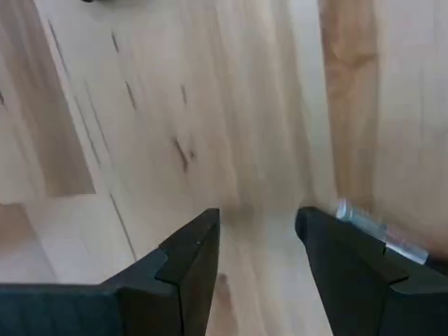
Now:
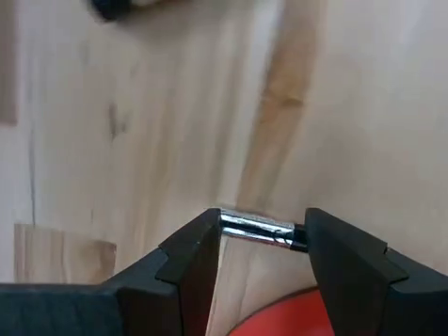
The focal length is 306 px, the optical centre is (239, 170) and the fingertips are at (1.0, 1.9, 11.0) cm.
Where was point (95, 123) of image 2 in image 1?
[164, 160]
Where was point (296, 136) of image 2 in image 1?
[382, 93]
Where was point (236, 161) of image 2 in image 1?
[321, 146]
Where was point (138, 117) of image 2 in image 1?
[203, 136]
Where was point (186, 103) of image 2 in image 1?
[245, 101]
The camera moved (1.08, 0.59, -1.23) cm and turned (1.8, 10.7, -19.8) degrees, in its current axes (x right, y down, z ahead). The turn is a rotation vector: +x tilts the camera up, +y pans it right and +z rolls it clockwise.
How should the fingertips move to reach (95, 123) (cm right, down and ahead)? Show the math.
Match in image 1: (164, 160)
Lens distortion: small
Corrected for the turn = (164, 160) rotated by (-1.8, -10.7, 19.8) degrees = (108, 133)
Disparity in x = 108 − 95 = 13 px
Pixels from centre = 108 − 239 = -131 px
Depth = (focal length × move right − pixels from centre × move ahead) / disparity = (306 × 1.08 − (-131) × (-1.23)) / 13 = (330.48 − 161.13) / 13 = 169.35 / 13 = 13.0 cm
Right of the camera = (x − centre x) × depth / focal length = (95 − 239) × 13.0 / 306 = -6.1 cm
Down from the camera = (y − centre y) × depth / focal length = (123 − 170) × 13.0 / 306 = -2.0 cm
Offset = (right, down, depth) − fingertips = (-6.1, -2.0, 13.0) − (1.0, 1.9, 11.0) = (-7.1, -3.9, 2.0) cm
Would closing now pinch that exact spot? no
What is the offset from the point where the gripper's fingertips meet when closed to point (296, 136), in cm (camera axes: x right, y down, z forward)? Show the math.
Match in image 1: (382, 93)
Lens distortion: small
Corrected for the turn = (382, 93) rotated by (-1.8, -10.7, 19.8) degrees = (332, 148)
Disparity in x = 332 − 296 = 36 px
Pixels from centre = 332 − 239 = 93 px
Depth = (focal length × move right − pixels from centre × move ahead) / disparity = (306 × 1.08 − 93 × (-1.23)) / 36 = (330.48 − (-114.39)) / 36 = 444.87 / 36 = 12.4 cm
Right of the camera = (x − centre x) × depth / focal length = (296 − 239) × 12.4 / 306 = 2.3 cm
Down from the camera = (y − centre y) × depth / focal length = (136 − 170) × 12.4 / 306 = -1.4 cm
Offset = (right, down, depth) − fingertips = (2.3, -1.4, 12.4) − (1.0, 1.9, 11.0) = (1.3, -3.3, 1.4) cm
Would closing now pinch that exact spot? no
